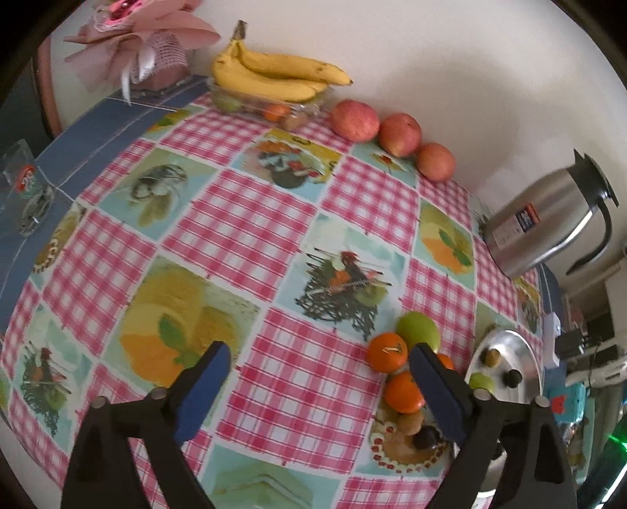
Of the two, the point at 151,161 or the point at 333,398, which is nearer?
the point at 333,398

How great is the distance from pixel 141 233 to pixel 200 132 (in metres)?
0.178

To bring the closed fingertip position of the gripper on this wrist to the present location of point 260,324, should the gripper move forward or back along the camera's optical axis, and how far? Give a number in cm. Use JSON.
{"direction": "forward", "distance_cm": 6.9}

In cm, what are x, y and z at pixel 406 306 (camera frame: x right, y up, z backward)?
(9.7, -3.4, -24.9)

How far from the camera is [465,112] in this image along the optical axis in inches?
11.42

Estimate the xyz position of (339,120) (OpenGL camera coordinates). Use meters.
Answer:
(0.033, 0.239, -0.313)

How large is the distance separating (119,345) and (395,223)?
33.3cm

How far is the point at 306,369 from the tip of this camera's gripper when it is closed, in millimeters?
80

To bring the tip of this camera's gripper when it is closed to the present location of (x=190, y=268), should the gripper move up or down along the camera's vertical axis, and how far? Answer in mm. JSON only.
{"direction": "up", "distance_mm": 42}

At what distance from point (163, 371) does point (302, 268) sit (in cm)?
16.0

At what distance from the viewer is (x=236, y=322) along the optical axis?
19.5 cm

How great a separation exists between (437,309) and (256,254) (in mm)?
213

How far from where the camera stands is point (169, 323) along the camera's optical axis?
0.576 ft

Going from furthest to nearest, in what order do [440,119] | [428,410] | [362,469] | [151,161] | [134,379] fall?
1. [440,119]
2. [151,161]
3. [428,410]
4. [362,469]
5. [134,379]

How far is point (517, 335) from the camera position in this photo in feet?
0.814

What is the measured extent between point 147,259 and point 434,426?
1.078ft

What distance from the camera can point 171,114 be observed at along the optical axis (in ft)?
0.900

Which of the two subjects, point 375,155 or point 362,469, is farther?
point 375,155

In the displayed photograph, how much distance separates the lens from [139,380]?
0.481 ft

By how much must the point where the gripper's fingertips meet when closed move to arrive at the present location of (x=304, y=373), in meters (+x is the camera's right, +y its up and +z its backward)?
(-0.011, -0.048, -0.063)

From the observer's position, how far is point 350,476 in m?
0.162

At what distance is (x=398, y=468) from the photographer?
173 mm

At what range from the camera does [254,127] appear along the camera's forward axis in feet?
0.989

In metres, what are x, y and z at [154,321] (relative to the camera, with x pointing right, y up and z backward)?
(-0.141, -0.040, -0.171)

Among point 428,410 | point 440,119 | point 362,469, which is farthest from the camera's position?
point 440,119

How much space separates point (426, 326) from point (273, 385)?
0.148 m

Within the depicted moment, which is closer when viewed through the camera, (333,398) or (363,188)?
(333,398)
